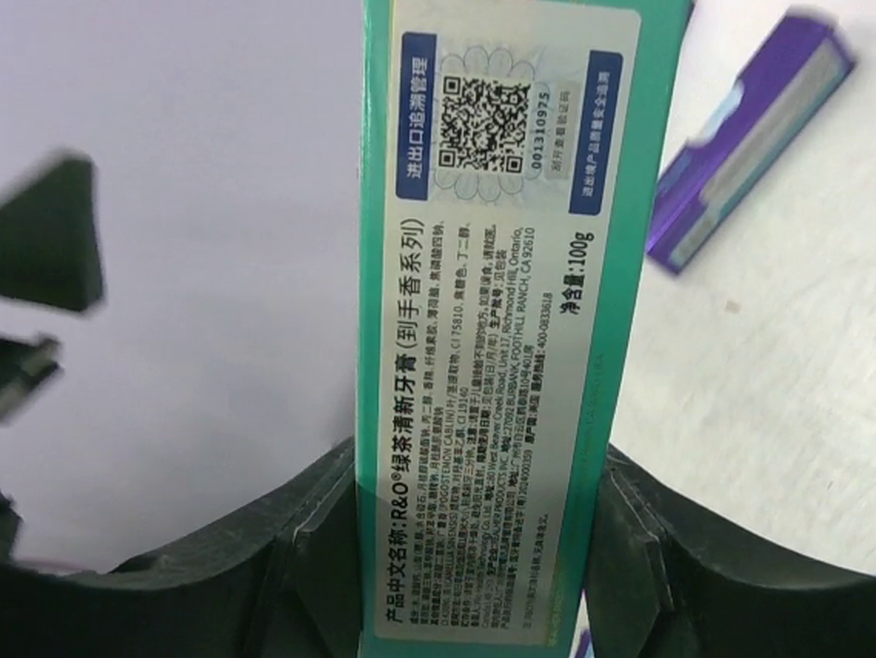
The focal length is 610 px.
To fit around the purple carton @ (801, 62), the fingers should spread 0.053 meters.
The distance between the camera and the purple carton @ (801, 62) comes out to 0.389 meters.
